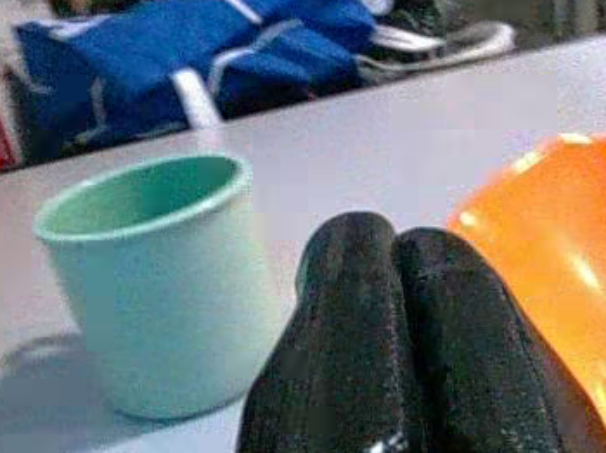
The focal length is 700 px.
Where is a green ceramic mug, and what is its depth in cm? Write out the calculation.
Location: (153, 242)
Edges: (73, 312), (266, 264)
Span in pixels = √((266 − 73)² + (312 − 264)²) = 199 px
Real span ≈ 7.2 cm
Depth = focal length × real span ÷ span in pixels = 700 × 7.2 ÷ 199 = 25.3 cm
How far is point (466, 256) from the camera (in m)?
0.082
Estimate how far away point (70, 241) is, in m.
0.233
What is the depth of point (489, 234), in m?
0.240
